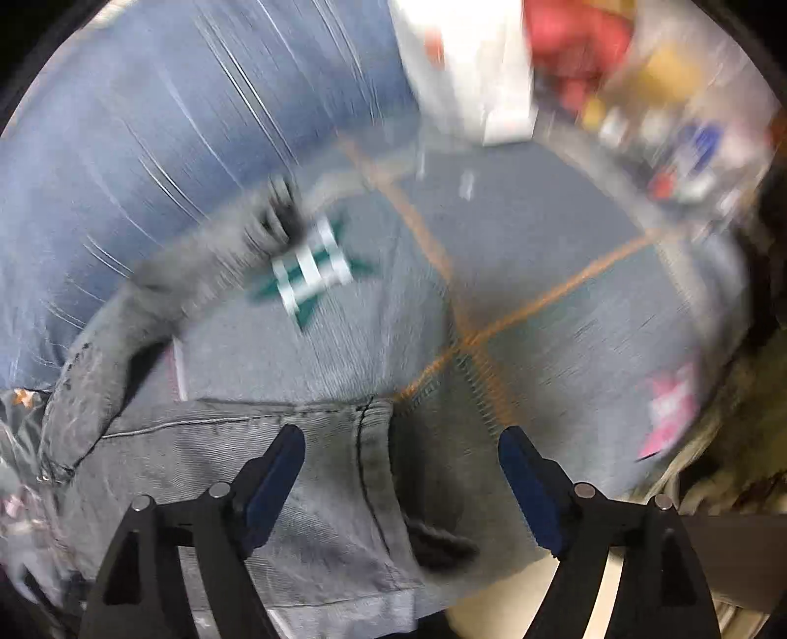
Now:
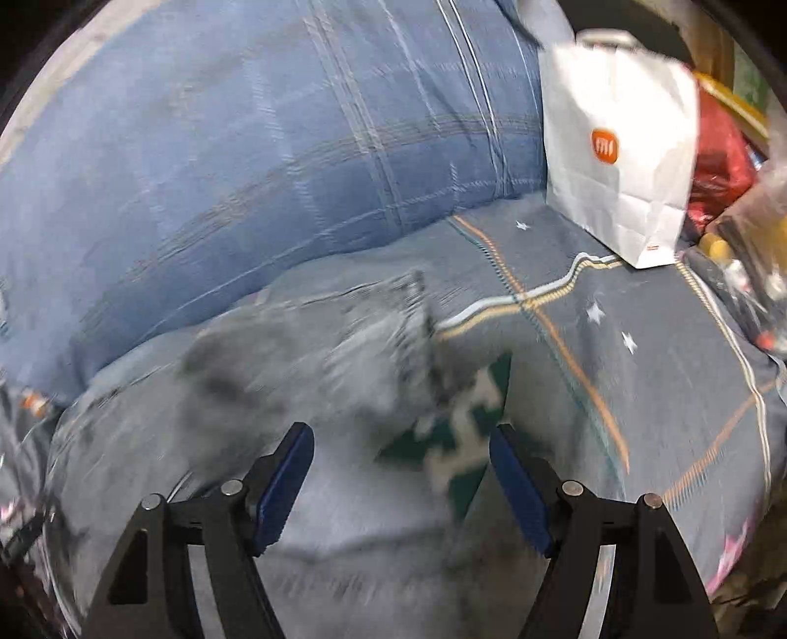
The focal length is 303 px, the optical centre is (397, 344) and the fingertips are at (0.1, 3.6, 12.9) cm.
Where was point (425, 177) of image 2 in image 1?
[304, 118]
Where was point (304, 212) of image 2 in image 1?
[213, 165]
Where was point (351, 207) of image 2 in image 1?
[249, 153]
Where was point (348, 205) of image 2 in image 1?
[246, 152]
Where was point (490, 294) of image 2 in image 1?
[342, 184]
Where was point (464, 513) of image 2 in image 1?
[303, 323]
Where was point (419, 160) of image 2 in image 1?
[296, 106]
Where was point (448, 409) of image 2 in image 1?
[291, 251]
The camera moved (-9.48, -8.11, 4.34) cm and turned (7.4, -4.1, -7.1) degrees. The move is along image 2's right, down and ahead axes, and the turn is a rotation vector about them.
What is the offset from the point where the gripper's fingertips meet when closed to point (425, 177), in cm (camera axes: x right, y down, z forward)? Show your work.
Match in image 1: (304, 118)
Lens distortion: too large to triangulate
Depth ≈ 28.2 cm
Right of the camera ≈ 2.9 cm
Down from the camera ≈ -17.6 cm
From the fingertips = (right, down, depth) − fingertips = (2.9, -17.6, 28.2) − (0.1, 3.6, 12.9) = (2.8, -21.2, 15.3) cm
If I closed now, would that point be between the fingertips? no
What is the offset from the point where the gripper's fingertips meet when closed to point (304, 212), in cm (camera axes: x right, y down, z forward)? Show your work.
Match in image 1: (213, 165)
Lens distortion: too large to triangulate
Depth ≈ 29.2 cm
Right of the camera ≈ -10.0 cm
Down from the camera ≈ -14.2 cm
From the fingertips = (right, down, depth) − fingertips = (-10.0, -14.2, 29.2) − (0.1, 3.6, 12.9) = (-10.1, -17.8, 16.3) cm
If I closed now, would that point be between the fingertips? no
